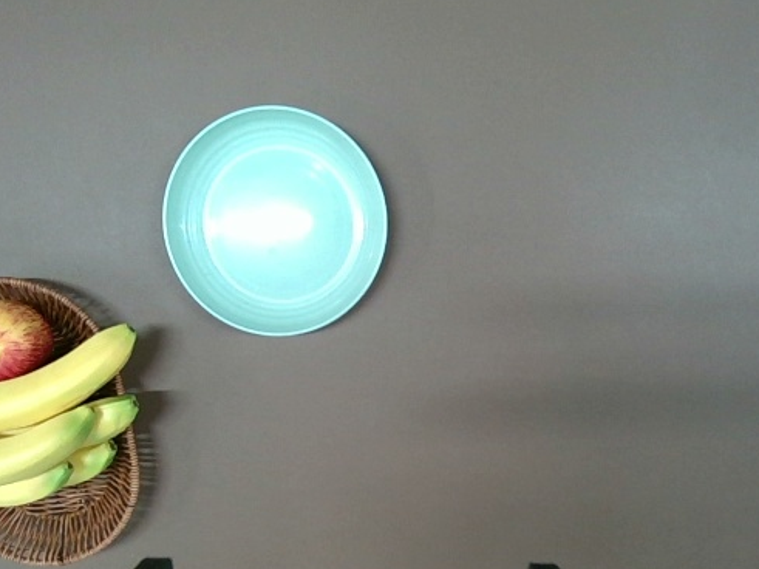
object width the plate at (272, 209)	19.7 cm
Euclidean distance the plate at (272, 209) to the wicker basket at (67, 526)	37.6 cm
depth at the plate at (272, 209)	54.2 cm
